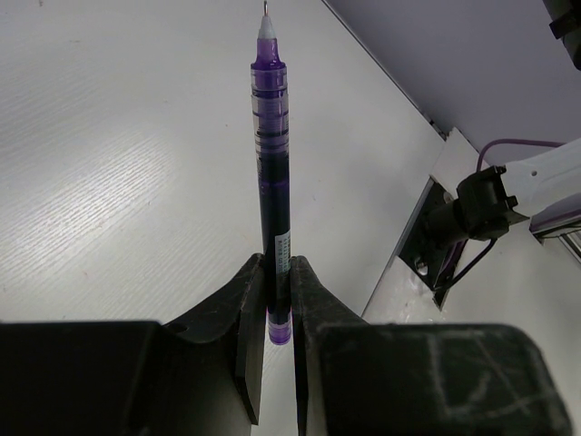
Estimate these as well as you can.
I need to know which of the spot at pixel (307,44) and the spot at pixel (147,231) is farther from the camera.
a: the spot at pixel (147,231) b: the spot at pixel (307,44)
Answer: b
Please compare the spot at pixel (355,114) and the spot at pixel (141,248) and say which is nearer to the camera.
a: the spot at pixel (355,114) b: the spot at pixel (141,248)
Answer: b
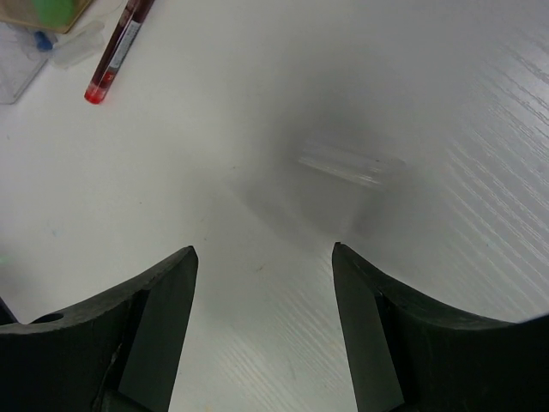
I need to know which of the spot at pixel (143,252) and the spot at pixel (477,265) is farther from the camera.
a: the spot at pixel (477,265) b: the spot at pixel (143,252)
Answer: b
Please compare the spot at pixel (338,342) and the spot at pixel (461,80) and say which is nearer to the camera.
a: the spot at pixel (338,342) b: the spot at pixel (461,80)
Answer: b
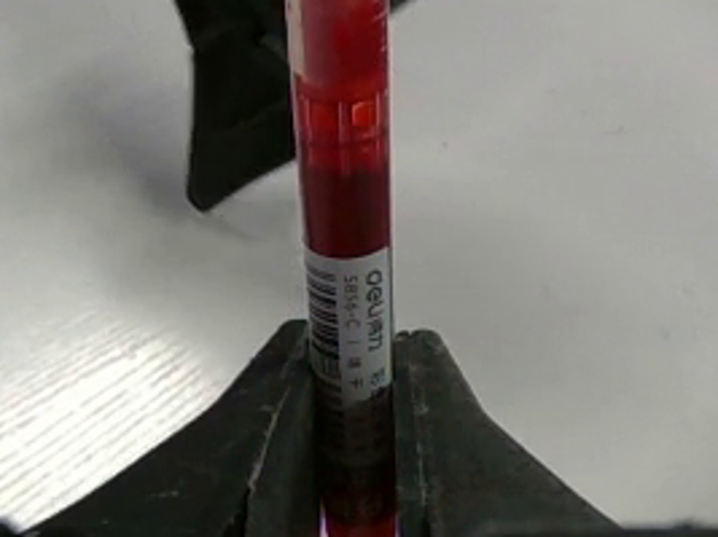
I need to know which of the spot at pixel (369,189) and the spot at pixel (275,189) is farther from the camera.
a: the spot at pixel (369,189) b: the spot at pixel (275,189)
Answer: b
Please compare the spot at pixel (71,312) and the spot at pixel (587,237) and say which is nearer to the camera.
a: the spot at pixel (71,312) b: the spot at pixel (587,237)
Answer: a
